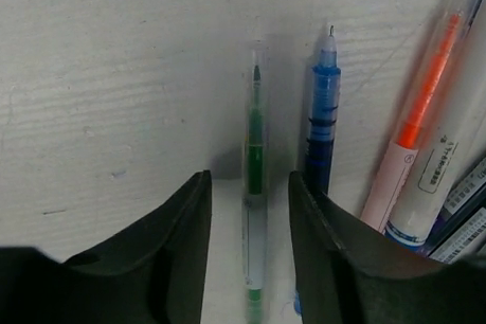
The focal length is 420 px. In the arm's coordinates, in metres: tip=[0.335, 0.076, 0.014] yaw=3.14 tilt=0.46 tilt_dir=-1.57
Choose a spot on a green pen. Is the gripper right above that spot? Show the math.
Green pen: pixel (255, 201)
Going straight down, the gripper lands at: (249, 161)
Error right in the image: about 0.002 m
Error up in the image: about -0.018 m
Image right, in the arm's axes = (cos(yaw), sin(yaw)) = (cos(3.14), sin(3.14)) = (-1.000, 0.002)
Image up, in the arm's axes = (-sin(yaw), cos(yaw)) = (-0.002, -1.000)
Move = error right * image right + error up * image up = 0.002 * (-1.000, 0.002) + (-0.018) * (-0.002, -1.000) = (-0.002, 0.018) m
New position = tip + move = (0.335, 0.076) + (-0.002, 0.018) = (0.333, 0.094) m
Distance to move = sqrt((-0.002)^2 + 0.018^2) = 0.018 m
Lined up (within 0.02 m)? 0.018 < 0.02, so yes
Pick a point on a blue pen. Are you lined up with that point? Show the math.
Blue pen: pixel (325, 72)
Going straight down, the gripper lands at: (249, 161)
Error right in the image: about 0.025 m
Error up in the image: about 0.034 m
Image right, in the arm's axes = (cos(yaw), sin(yaw)) = (cos(3.14), sin(3.14)) = (-1.000, 0.002)
Image up, in the arm's axes = (-sin(yaw), cos(yaw)) = (-0.002, -1.000)
Move = error right * image right + error up * image up = 0.025 * (-1.000, 0.002) + 0.034 * (-0.002, -1.000) = (-0.025, -0.034) m
New position = tip + move = (0.335, 0.076) + (-0.025, -0.034) = (0.310, 0.042) m
Distance to move = sqrt((-0.025)^2 + (-0.034)^2) = 0.042 m
Lined up (within 0.02 m)? 0.042 >= 0.02, so no
